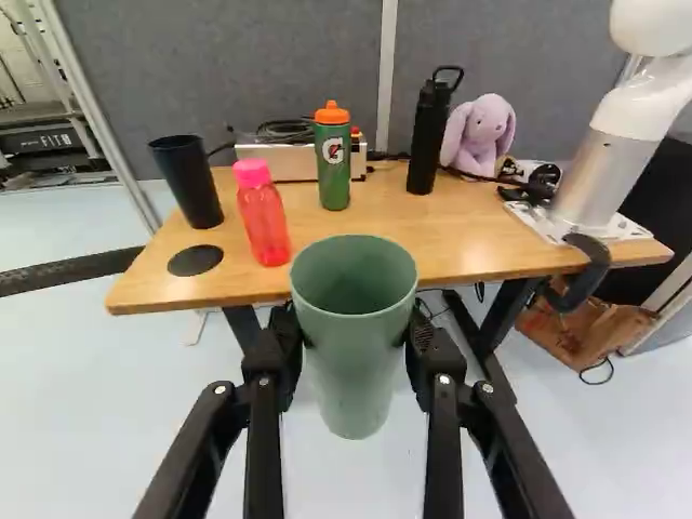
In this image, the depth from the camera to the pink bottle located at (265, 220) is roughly 39.5 centimeters.
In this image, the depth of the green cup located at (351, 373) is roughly 15.7 centimeters.
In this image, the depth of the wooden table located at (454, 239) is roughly 52.9 centimeters.
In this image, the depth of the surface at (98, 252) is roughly 165.4 centimeters.
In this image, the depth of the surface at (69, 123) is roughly 219.5 centimeters.
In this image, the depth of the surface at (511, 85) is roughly 83.9 centimeters.
